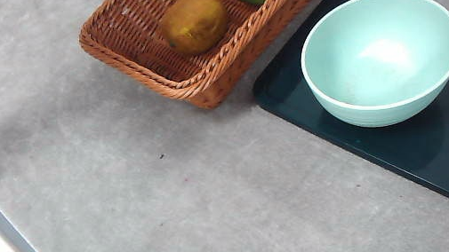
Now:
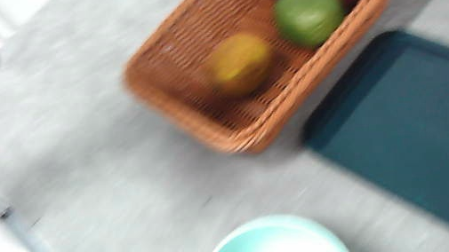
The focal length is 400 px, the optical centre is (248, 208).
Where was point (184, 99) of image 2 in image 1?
[141, 62]
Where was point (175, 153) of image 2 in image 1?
[132, 114]
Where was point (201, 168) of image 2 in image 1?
[156, 126]
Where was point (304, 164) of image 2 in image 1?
[254, 118]
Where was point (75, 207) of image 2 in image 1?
[33, 168]
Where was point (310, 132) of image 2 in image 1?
[259, 89]
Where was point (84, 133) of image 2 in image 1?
[45, 98]
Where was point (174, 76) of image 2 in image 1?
[132, 40]
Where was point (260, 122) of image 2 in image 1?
[206, 71]
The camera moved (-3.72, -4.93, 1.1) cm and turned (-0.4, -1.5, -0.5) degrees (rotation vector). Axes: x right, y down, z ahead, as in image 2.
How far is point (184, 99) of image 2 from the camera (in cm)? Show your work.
Match in image 1: (141, 62)
Lens distortion: small
With the camera's turn undone = (141, 62) rotated by (0.4, 1.5, 0.5) degrees = (153, 59)
Shift in y = 59 - 99 = -40 px
Pixels from centre = 59 - 208 = -149 px
Depth = (focal length * move down - pixels from centre * move ahead) / shift = (400 * (-4.93) - (-149) * 1.1) / (-40) = (-1972 - (-163.9)) / (-40) = -1808.1 / (-40) = 45.2 cm
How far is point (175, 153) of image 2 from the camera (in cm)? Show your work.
Match in image 1: (132, 114)
Lens distortion: small
With the camera's turn undone = (132, 114) rotated by (0.4, 1.5, 0.5) degrees = (144, 111)
Shift in y = 111 - 153 = -42 px
Pixels from centre = 111 - 208 = -97 px
Depth = (focal length * move down - pixels from centre * move ahead) / shift = (400 * (-4.93) - (-97) * 1.1) / (-42) = (-1972 - (-106.7)) / (-42) = -1865.3 / (-42) = 44.4 cm
